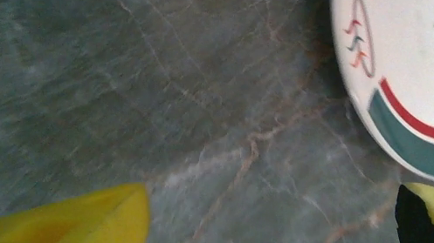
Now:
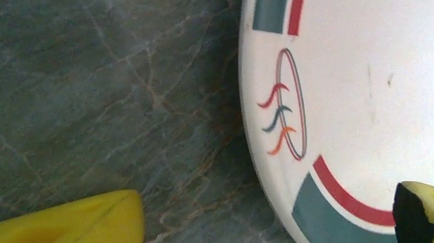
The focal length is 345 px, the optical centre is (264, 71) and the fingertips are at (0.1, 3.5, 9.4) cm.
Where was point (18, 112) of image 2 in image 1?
[195, 37]
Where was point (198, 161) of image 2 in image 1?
[298, 78]
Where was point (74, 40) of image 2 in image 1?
out of view
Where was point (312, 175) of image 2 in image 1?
[379, 90]
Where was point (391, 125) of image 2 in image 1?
out of view
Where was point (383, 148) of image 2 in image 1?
[433, 77]
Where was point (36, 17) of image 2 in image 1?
out of view
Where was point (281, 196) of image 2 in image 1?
[360, 97]
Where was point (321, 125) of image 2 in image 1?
[384, 55]
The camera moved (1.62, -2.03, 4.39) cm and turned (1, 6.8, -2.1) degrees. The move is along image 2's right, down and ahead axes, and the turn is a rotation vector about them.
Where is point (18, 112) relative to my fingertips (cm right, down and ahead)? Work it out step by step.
In image 1: (195, 37)
Lens distortion: small
With the camera's turn undone = (195, 37) rotated by (-1, -6.8, 2.1) degrees = (153, 39)
Disparity in x = 153 - 18 = 135 px
Pixels from centre = 153 - 264 = -111 px
Depth = (focal length × move right - pixels from centre × move ahead) / disparity = (345 × 1.62 - (-111) × 4.39) / 135 = (558.9 - (-487.29)) / 135 = 1046.19 / 135 = 7.7 cm
Right of the camera = (x - centre x) × depth / focal length = (18 - 264) × 7.7 / 345 = -5.5 cm
Down from the camera = (y - centre y) × depth / focal length = (112 - 71) × 7.7 / 345 = 0.9 cm
Offset = (right, down, depth) - fingertips = (-5.5, 0.9, 7.7) - (0.1, 3.5, 9.4) = (-5.6, -2.6, -1.7) cm
Would closing now pinch that exact spot? no
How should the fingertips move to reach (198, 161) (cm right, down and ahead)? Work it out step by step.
In image 1: (298, 78)
Lens distortion: small
With the camera's turn undone = (298, 78) rotated by (-1, -6.8, 2.1) degrees = (257, 84)
Disparity in y = 84 - 161 = -77 px
Pixels from centre = 84 - 71 = 13 px
Depth = (focal length × move down - pixels from centre × move ahead) / disparity = (345 × (-2.03) - 13 × 4.39) / (-77) = (-700.35 - 57.07) / (-77) = -757.42 / (-77) = 9.8 cm
Right of the camera = (x - centre x) × depth / focal length = (198 - 264) × 9.8 / 345 = -1.9 cm
Down from the camera = (y - centre y) × depth / focal length = (161 - 71) × 9.8 / 345 = 2.6 cm
Offset = (right, down, depth) - fingertips = (-1.9, 2.6, 9.8) - (0.1, 3.5, 9.4) = (-2.0, -0.9, 0.4) cm
Would closing now pinch that exact spot? maybe
